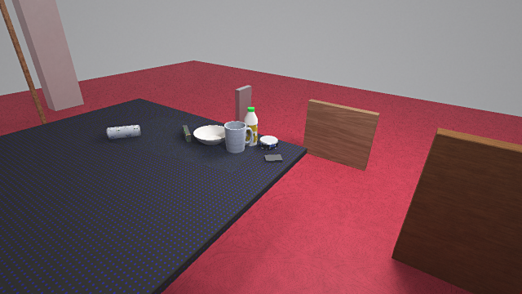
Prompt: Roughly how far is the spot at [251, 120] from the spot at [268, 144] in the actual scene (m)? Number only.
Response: 0.126

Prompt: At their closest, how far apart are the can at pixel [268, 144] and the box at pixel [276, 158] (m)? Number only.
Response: 0.057

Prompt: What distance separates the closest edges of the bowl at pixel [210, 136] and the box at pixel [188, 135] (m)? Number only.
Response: 0.015

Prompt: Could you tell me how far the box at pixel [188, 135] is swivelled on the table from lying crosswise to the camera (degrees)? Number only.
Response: 68

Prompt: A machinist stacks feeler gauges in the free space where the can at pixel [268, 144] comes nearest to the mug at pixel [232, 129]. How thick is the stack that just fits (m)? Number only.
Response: 0.035

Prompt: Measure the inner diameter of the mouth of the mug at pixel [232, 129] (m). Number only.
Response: 0.085

